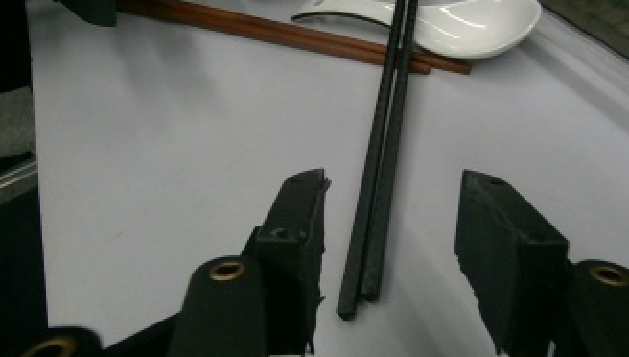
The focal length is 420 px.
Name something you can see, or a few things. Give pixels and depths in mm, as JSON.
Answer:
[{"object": "black chopsticks", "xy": [386, 133], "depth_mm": 174}]

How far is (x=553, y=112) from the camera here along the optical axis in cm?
16.6

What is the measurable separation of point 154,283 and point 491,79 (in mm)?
167

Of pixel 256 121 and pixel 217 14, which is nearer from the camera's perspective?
pixel 256 121

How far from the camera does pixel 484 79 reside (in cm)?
18.4

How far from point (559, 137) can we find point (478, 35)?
0.194 ft

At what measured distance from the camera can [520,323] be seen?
69 mm

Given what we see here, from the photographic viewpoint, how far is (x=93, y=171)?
0.682ft

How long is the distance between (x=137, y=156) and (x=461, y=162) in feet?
0.493

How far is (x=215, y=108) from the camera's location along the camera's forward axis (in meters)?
0.213

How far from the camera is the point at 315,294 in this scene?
84mm

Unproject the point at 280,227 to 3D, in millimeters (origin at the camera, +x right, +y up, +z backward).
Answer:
(-6, -9, -78)

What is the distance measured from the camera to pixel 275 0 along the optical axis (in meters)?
0.254

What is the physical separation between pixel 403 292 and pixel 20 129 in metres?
1.318

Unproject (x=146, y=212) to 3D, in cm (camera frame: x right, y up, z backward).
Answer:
(-7.2, -1.4, -18.6)

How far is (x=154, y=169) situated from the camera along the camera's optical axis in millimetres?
199

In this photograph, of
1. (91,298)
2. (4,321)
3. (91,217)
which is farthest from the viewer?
(4,321)

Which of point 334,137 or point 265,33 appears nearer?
point 334,137
